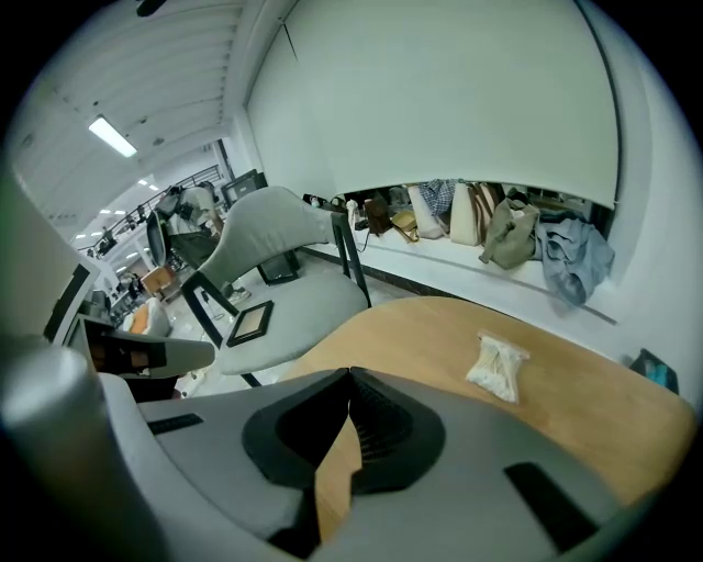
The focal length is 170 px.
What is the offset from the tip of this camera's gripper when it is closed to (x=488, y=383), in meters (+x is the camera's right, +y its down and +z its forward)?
(0.184, 0.074, 0.052)

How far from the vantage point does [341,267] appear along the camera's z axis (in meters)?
1.593

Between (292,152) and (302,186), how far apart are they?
40.7 cm

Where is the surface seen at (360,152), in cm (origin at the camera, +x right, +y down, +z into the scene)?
(7.2, -90.4, 95.3)

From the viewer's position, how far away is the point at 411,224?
0.843m

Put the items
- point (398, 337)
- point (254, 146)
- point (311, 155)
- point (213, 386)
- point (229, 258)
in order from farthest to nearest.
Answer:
point (254, 146)
point (311, 155)
point (213, 386)
point (229, 258)
point (398, 337)

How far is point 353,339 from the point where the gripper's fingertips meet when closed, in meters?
0.204

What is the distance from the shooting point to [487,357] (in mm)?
181

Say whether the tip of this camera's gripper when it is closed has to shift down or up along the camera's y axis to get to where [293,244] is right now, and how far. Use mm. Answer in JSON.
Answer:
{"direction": "up", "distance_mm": 218}

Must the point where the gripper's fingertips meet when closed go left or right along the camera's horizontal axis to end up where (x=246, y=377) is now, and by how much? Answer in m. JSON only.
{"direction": "left", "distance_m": 0.344}

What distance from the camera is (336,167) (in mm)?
1196

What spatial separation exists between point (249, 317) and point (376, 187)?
1.080 m

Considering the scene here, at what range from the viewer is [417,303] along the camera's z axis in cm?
33.7

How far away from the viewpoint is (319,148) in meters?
1.213

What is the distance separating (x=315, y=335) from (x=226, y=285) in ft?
1.417

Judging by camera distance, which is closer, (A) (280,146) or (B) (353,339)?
(B) (353,339)

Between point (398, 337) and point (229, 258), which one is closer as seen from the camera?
point (398, 337)

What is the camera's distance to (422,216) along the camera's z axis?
2.272 ft

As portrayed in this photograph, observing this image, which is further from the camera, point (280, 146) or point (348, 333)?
point (280, 146)

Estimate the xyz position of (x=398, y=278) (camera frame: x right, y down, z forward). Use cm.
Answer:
(31.7, -4.4, 107.3)

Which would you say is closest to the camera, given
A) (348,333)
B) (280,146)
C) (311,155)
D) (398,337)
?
(398,337)

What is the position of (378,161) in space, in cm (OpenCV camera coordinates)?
(17.8, -78.1, 90.6)

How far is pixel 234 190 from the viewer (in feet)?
3.766

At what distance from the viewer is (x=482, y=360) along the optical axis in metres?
0.181

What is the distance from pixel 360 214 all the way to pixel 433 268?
25.41 inches

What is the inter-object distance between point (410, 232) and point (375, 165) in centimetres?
52.8

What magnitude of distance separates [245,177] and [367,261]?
4.026 ft
